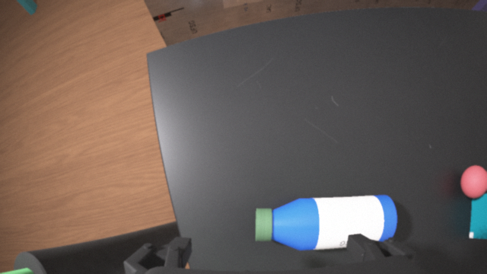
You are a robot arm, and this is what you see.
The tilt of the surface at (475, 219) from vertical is 0°.
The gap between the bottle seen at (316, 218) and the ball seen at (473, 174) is 5.5 inches.
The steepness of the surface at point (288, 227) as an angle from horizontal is 24°.
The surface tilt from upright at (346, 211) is 62°.
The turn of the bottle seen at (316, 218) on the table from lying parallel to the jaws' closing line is 1°.
